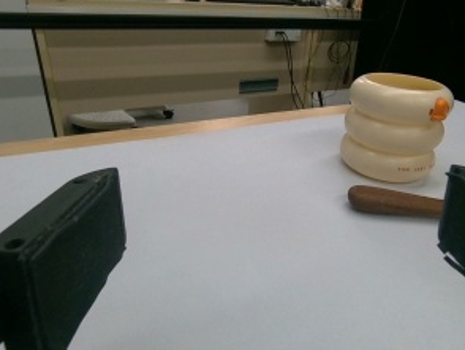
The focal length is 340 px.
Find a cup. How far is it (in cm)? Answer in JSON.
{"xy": [394, 129], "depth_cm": 33.3}
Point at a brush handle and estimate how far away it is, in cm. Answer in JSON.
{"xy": [393, 201], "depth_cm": 29.9}
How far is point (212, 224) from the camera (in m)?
0.282
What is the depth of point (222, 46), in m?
1.489
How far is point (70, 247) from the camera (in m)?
0.066
